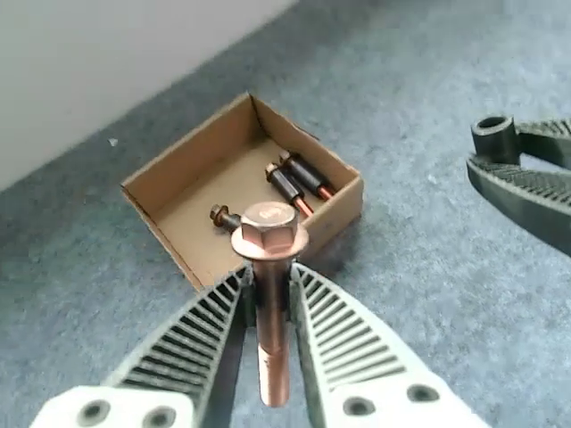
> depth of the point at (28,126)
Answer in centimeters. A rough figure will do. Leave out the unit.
42
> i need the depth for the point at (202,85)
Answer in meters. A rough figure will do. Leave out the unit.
0.48
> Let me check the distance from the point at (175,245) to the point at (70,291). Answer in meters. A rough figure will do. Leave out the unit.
0.10
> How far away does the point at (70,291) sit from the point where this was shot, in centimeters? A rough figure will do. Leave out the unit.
37
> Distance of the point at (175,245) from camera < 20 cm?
No.
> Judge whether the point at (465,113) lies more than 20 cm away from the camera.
Yes.
